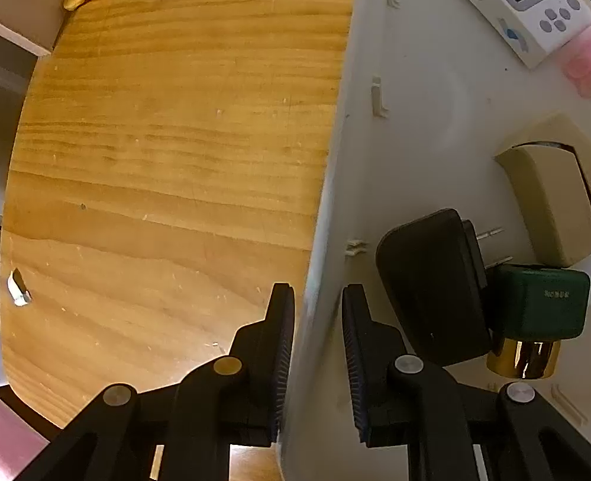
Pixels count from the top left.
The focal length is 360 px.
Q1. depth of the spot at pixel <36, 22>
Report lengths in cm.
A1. about 16.2 cm

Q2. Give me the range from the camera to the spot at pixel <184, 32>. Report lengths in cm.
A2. about 16.6 cm

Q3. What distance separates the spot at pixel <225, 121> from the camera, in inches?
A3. about 6.4 in

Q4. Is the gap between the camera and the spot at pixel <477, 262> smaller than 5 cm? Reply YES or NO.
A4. NO

